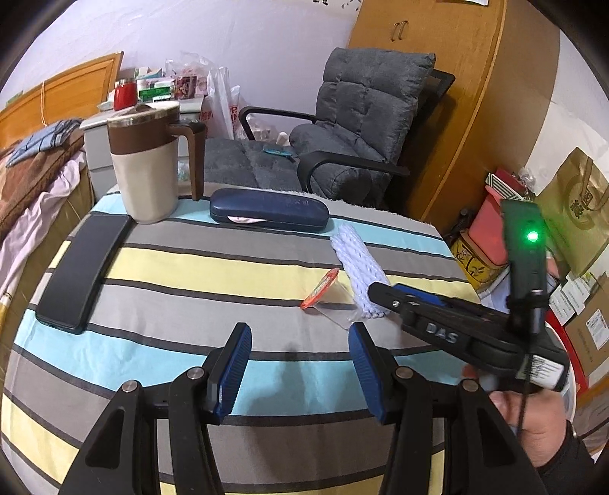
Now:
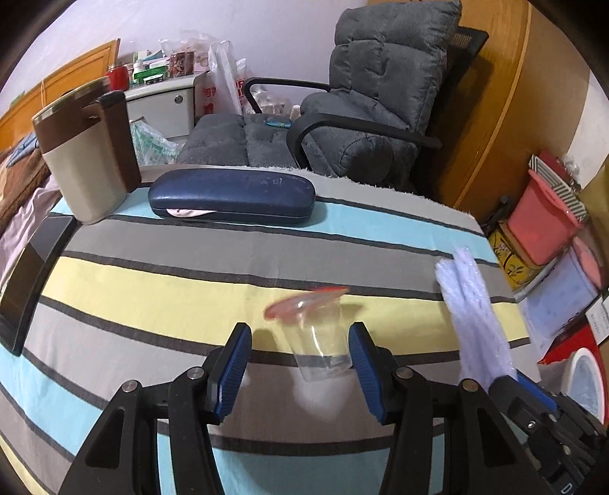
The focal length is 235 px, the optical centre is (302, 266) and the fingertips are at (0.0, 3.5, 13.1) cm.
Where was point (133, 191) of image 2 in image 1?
[183, 201]
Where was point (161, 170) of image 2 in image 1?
[212, 187]
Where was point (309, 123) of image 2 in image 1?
[317, 160]
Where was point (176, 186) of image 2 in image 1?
[233, 200]
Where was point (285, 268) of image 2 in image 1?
[317, 258]
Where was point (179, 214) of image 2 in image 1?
[238, 220]
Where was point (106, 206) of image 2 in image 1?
[165, 210]
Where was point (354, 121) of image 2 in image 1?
[346, 158]
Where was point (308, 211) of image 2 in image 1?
[325, 223]
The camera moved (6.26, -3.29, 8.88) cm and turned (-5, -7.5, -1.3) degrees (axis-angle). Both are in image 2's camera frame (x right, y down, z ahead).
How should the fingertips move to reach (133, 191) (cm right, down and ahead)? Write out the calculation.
Same point in image 1: (183, 201)
Lens distortion: too large to triangulate
Depth by eye ≈ 16.0 cm
Right of the camera ≈ -15.0 cm
Down from the camera ≈ -6.7 cm
From the fingertips = (right, down, depth) - fingertips = (-15.0, -6.7, 16.0) - (0.0, 3.5, 13.1) = (-15.0, -10.2, 2.9) cm
Between the fingers? no
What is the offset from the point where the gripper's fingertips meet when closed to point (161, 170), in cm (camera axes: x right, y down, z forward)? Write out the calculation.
Same point in image 1: (212, 187)
Lens distortion: too large to triangulate
Depth by eye ≈ 21.5 cm
Right of the camera ≈ -15.9 cm
Down from the camera ≈ -10.9 cm
From the fingertips = (right, down, depth) - fingertips = (-15.9, -10.9, 21.5) - (0.0, 3.5, 13.1) = (-15.9, -14.4, 8.4) cm
Between the fingers? no
